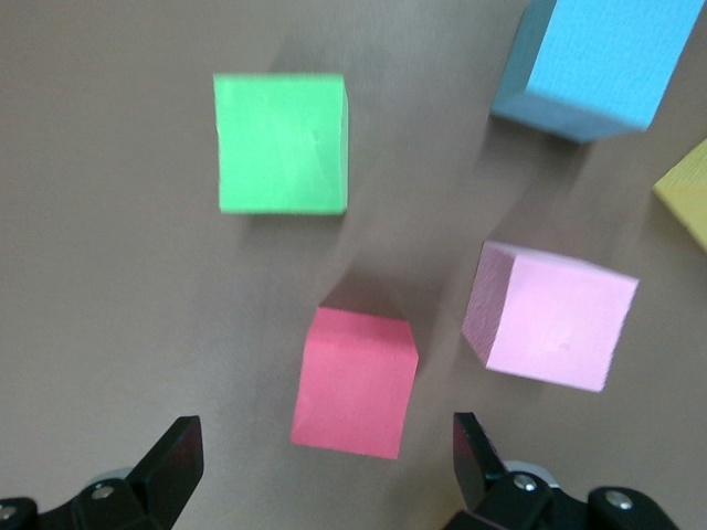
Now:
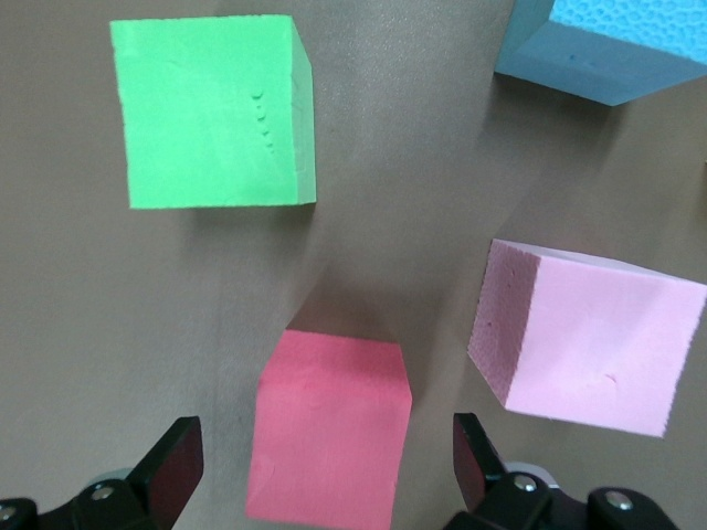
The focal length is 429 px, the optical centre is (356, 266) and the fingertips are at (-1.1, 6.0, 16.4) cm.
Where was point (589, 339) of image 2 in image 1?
[550, 318]
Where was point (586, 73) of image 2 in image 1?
[557, 120]
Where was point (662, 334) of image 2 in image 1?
[603, 315]
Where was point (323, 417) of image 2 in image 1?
[351, 370]
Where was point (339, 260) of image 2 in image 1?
[363, 253]
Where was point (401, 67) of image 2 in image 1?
[418, 105]
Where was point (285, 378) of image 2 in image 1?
[324, 339]
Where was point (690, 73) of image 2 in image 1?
[629, 125]
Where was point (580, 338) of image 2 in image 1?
[543, 317]
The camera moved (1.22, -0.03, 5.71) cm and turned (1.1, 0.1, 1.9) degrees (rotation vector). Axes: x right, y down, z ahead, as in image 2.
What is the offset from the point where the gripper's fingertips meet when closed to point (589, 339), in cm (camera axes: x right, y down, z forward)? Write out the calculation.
Match in image 1: (550, 318)
Lens distortion: small
Without the rotation = (550, 318) rotated by (-1.1, -0.1, -1.9) degrees = (551, 320)
Shift in x = 551 - 589 = -38 px
Pixels from centre = 551 - 356 = 195 px
Depth = (focal length × move right - pixels from centre × move ahead) / shift = (429 × 1.22 - 195 × 5.71) / (-38) = (523.38 - 1113.45) / (-38) = -590.07 / (-38) = 15.5 cm
Right of the camera = (x - centre x) × depth / focal length = (589 - 356) × 15.5 / 429 = 8.4 cm
Down from the camera = (y - centre y) × depth / focal length = (339 - 266) × 15.5 / 429 = 2.6 cm
From the fingertips = (right, down, depth) - fingertips = (8.4, 2.6, 15.5) - (-1.1, 6.0, 16.4) = (9.5, -3.4, -0.9) cm
Would the fingertips close on that exact spot? no
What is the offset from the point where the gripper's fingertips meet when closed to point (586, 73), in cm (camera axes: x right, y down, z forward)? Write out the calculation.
Match in image 1: (557, 120)
Lens distortion: small
Without the rotation = (557, 120) rotated by (-1.1, -0.1, -1.9) degrees = (550, 123)
Shift in y = 123 - 73 = 50 px
Pixels from centre = 123 - 266 = -143 px
Depth = (focal length × move down - pixels from centre × move ahead) / shift = (429 × (-0.03) - (-143) × 5.71) / 50 = (-12.87 - (-816.53)) / 50 = 803.66 / 50 = 16.1 cm
Right of the camera ≈ 8.7 cm
Down from the camera ≈ -7.4 cm
From the fingertips = (right, down, depth) - fingertips = (8.7, -7.4, 16.1) - (-1.1, 6.0, 16.4) = (9.8, -13.4, -0.3) cm
Would the fingertips close on that exact spot? no
